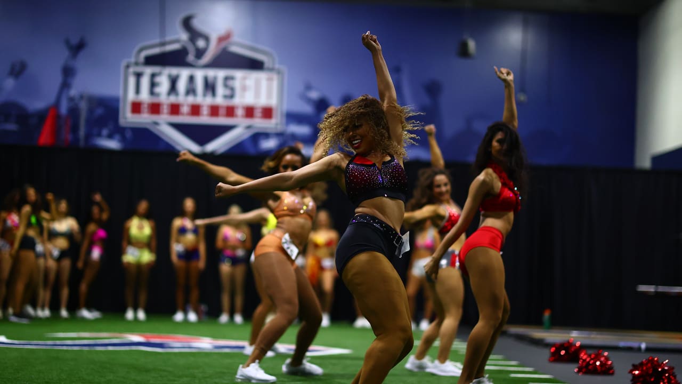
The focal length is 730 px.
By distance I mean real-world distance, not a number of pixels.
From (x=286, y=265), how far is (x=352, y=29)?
9.68 m

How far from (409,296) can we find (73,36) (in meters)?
7.80

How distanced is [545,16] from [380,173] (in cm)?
1206

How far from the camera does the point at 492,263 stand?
3893 mm

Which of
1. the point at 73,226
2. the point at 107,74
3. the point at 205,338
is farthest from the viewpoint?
the point at 107,74

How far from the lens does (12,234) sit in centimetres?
899

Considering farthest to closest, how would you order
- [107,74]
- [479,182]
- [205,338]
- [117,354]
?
[107,74] > [205,338] > [117,354] > [479,182]

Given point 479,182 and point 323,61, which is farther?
point 323,61

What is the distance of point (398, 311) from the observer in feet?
9.53

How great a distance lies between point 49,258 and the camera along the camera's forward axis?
401 inches

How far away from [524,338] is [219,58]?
7.76 metres

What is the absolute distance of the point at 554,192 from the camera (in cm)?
1185

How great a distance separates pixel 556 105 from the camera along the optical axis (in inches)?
541

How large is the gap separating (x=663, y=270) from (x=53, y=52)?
11.1 meters

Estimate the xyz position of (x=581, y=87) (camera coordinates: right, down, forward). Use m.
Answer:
(4.57, -1.99, 13.83)

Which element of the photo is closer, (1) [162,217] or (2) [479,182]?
(2) [479,182]

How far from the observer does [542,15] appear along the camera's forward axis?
46.1 ft

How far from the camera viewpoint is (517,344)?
8.08m

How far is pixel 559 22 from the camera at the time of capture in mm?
14016

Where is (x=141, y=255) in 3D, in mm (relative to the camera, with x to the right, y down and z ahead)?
(-2885, 921, 10531)

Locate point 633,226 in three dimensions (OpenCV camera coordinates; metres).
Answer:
(4.74, 0.56, 11.82)

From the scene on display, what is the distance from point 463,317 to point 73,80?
7.94 meters

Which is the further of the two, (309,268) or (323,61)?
(323,61)
